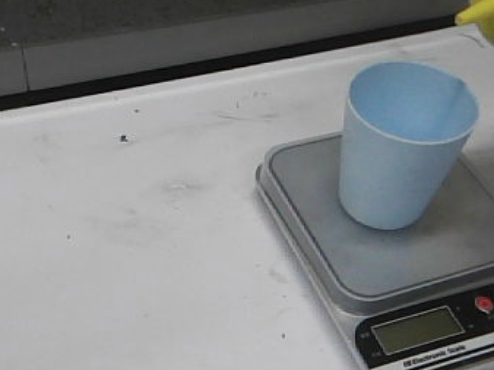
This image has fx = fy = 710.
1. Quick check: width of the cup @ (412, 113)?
6.6 cm
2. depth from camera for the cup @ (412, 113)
44.4 cm
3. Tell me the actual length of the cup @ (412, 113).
10.0 cm
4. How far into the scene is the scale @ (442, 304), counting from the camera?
44.5 cm
